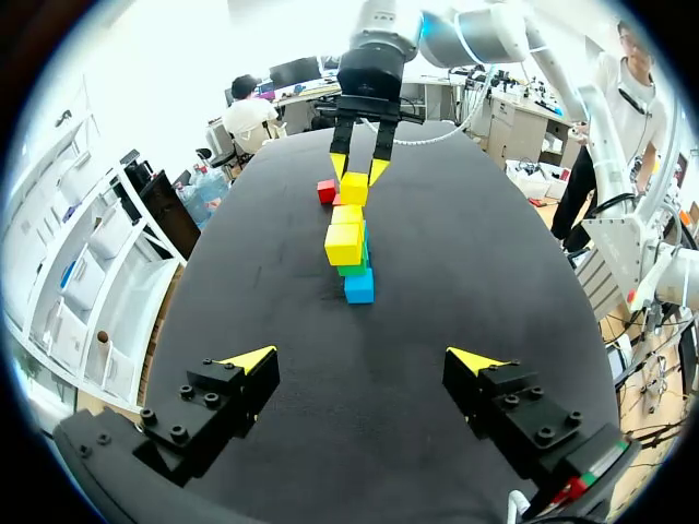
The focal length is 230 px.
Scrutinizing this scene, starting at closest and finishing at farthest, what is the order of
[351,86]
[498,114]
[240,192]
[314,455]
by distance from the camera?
1. [314,455]
2. [351,86]
3. [240,192]
4. [498,114]

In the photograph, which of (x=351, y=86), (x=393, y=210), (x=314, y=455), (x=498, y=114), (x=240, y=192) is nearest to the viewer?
(x=314, y=455)

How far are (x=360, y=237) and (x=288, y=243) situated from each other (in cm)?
16.5

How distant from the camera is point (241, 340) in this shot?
251 millimetres

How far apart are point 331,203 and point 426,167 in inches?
9.04

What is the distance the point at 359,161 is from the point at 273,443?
0.547 m

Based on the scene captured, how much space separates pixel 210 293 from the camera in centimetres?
30.3

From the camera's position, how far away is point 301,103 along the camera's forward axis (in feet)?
7.172

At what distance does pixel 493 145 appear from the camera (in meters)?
1.673

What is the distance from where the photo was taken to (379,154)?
24.6cm

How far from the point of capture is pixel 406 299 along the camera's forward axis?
266 millimetres

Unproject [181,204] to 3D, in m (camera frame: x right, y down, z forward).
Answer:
(-1.452, -0.506, 1.407)

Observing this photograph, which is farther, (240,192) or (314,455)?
(240,192)

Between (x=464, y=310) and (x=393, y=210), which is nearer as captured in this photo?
(x=464, y=310)

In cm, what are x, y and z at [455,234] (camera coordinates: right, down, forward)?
(14.4, -4.9, 32.4)

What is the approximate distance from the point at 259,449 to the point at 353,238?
0.794ft

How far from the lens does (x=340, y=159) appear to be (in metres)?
0.254

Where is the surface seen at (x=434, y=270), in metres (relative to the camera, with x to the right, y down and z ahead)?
(0.096, 0.004, 0.288)

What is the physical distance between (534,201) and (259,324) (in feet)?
7.058

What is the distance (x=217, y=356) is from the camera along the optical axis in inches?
9.31

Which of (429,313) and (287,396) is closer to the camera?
(287,396)

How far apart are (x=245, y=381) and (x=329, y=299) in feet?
0.685

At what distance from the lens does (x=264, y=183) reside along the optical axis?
19.36 inches
